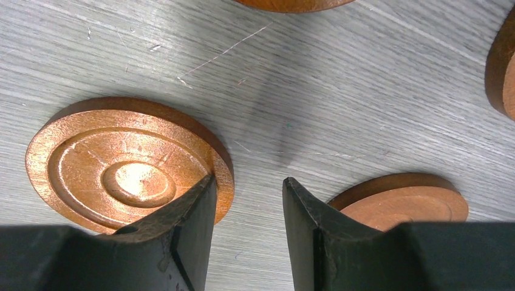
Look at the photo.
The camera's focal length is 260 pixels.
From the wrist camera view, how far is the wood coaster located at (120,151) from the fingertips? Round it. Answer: Around 7 cm to the wood coaster located at (120,151).
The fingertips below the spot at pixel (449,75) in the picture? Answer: Yes.
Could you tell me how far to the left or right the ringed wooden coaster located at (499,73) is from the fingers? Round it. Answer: Roughly 11 cm to the right for the ringed wooden coaster located at (499,73).
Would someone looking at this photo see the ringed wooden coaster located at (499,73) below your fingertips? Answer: No.
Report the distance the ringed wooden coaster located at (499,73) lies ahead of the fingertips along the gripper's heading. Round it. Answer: Roughly 2 cm ahead of the tips.
